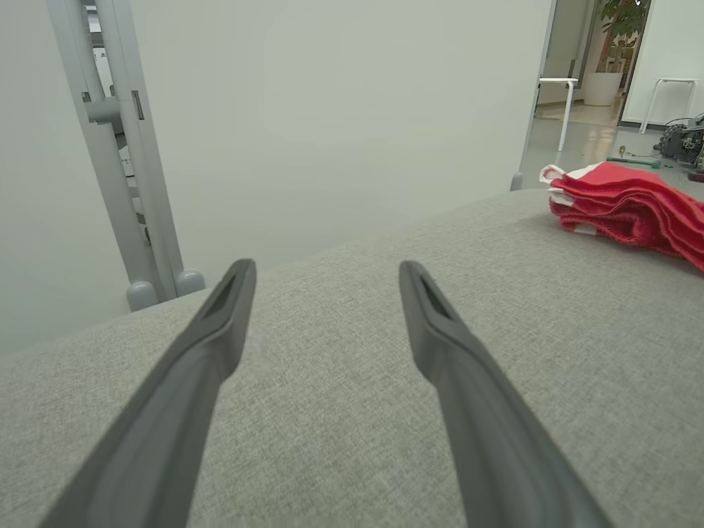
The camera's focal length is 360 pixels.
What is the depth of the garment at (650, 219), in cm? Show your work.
Physical size ~ 5.4 cm
Edge pixels: (642, 248), (663, 180)
Size in pixels = sqrt((663 - 642)**2 + (248 - 180)**2) = 71 px
Depth = focal length * physical size / size in pixels = 360 * 5.4 / 71 = 27.4 cm
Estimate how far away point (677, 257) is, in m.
0.277
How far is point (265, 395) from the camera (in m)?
0.169
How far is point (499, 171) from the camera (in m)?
0.914
